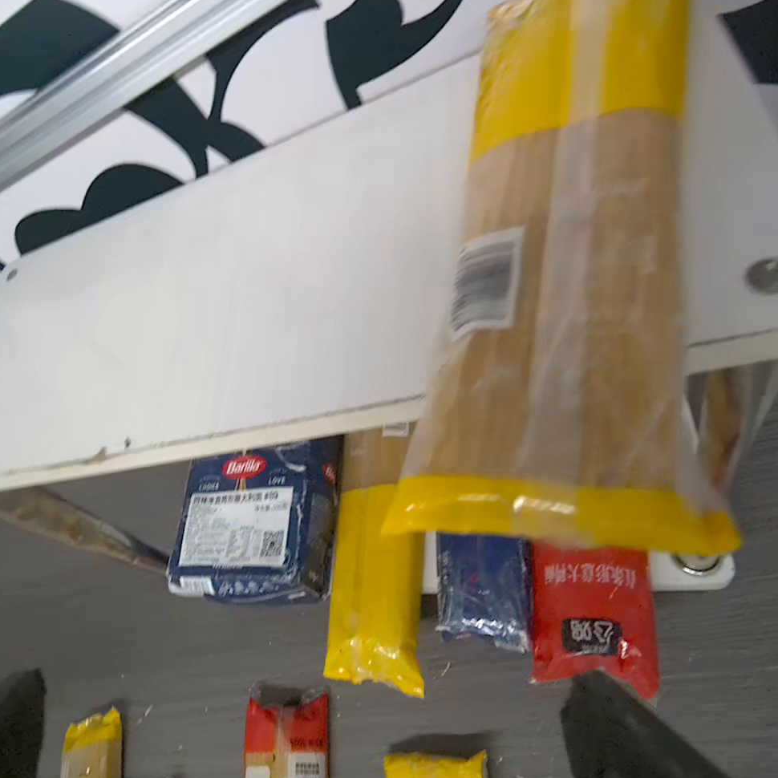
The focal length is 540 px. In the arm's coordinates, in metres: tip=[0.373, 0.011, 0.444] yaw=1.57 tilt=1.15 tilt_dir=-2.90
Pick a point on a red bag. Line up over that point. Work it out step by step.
Red bag: at (596, 632)
Where the gripper would land: (578, 777)
Gap right in the image ≈ 0.042 m
Gap up in the image ≈ 0.069 m
Image right, in the arm's axes = (cos(yaw), sin(yaw)) = (cos(1.57), sin(1.57)) = (0.001, 1.000)
Image up, in the arm's axes = (-sin(yaw), cos(yaw)) = (-1.000, 0.001)
Move = gap right × image right + gap up × image up = 0.042 × (0.001, 1.000) + 0.069 × (-1.000, 0.001) = (-0.069, 0.042) m
Target = tip + move = (0.373, 0.011) + (-0.069, 0.042) = (0.304, 0.053) m
Distance to move = √((-0.069)² + 0.042²) = 0.081 m
Lined up to begin with (within 0.02 m)? 0.081 ≥ 0.02, so no
